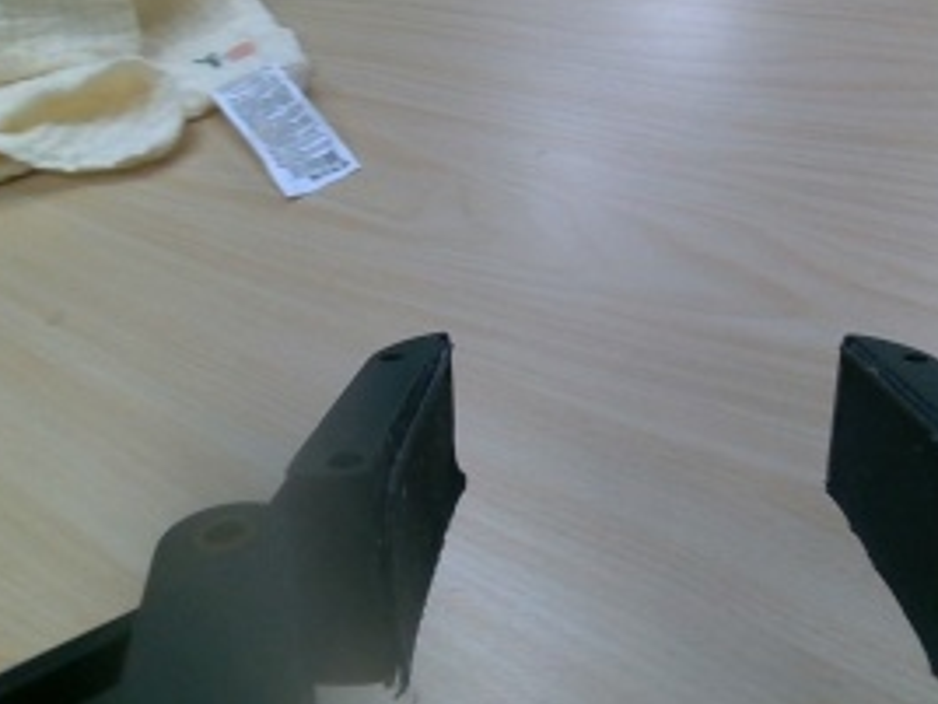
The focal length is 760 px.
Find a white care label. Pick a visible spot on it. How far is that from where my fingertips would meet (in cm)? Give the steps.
Where the fingertips would meet: pixel (636, 401), depth ≈ 11.2 cm
White care label: pixel (306, 159), depth ≈ 27.3 cm
Forward = object depth - fingertip depth = 27.3 - 11.2 = 16.1 cm
Right of the fingertips ≈ -10.6 cm
Down from the fingertips ≈ -7.5 cm
Total distance = √(forward² + right² + down²) = √(16.1² + (-10.6)² + (-7.5)²) = 20.7 cm
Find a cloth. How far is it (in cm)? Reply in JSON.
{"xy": [40, 54], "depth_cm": 32.6}
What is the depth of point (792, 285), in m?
0.199
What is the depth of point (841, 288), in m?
0.195
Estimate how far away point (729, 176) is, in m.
0.236
